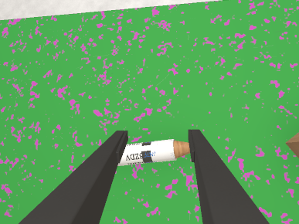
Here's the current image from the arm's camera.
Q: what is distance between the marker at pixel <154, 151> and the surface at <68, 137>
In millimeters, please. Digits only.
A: 99
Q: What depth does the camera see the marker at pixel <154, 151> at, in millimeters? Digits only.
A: 220
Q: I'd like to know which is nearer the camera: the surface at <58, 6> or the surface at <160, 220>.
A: surface at <160, 220>
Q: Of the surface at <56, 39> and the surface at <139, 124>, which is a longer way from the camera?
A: surface at <56, 39>
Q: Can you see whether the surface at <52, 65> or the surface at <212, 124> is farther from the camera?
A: surface at <52, 65>
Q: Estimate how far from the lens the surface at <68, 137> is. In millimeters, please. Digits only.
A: 265
